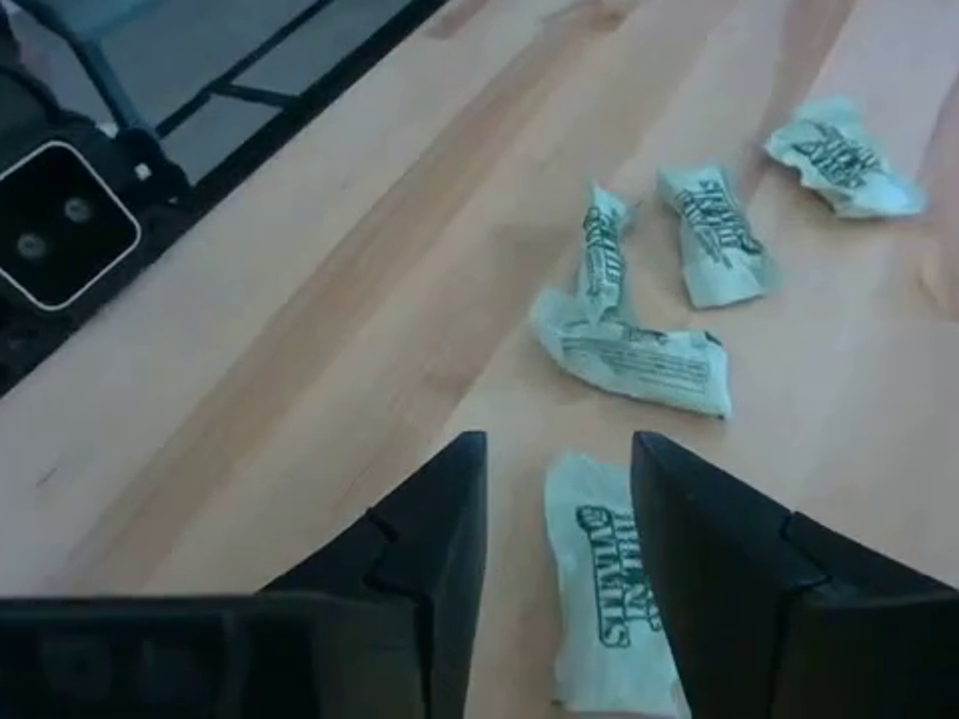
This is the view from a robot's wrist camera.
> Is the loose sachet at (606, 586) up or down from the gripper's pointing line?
Down.
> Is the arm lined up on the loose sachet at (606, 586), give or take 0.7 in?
No.
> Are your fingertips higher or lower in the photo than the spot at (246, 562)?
Higher.
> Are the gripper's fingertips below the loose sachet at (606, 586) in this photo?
No.
